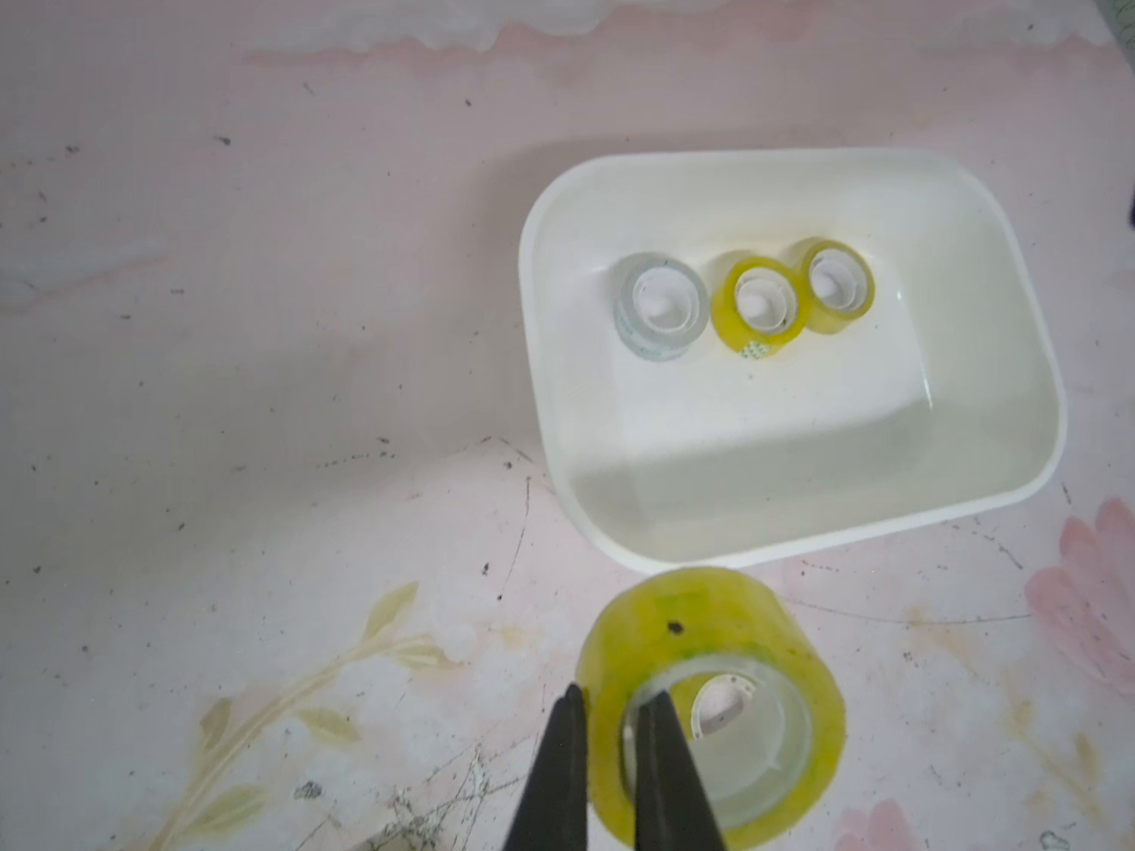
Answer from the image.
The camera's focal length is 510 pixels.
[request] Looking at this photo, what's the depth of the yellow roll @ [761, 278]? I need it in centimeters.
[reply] About 28 centimeters.
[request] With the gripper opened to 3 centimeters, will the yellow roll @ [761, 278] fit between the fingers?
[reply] Nope
